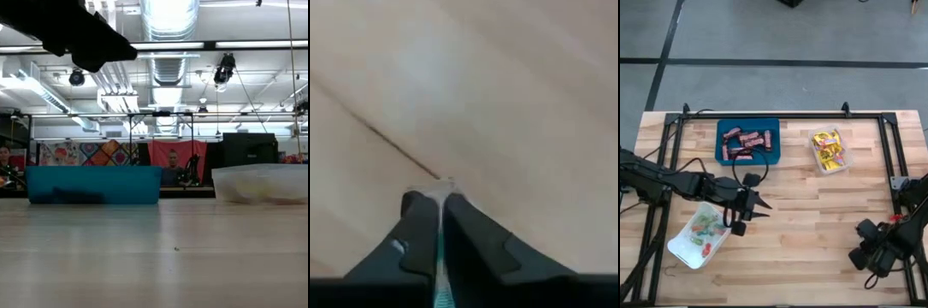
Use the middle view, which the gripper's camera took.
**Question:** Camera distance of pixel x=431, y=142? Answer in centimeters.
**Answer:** It's roughly 12.1 centimeters from the lens.

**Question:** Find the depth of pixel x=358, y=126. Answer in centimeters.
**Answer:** About 11.9 centimeters from the camera.

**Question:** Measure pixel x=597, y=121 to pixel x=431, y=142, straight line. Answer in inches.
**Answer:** Just about 2.2 inches.

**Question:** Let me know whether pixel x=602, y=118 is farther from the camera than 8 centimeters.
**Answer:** yes

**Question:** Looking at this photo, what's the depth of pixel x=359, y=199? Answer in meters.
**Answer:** That's 0.127 meters.

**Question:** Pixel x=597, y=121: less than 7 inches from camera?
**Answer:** yes

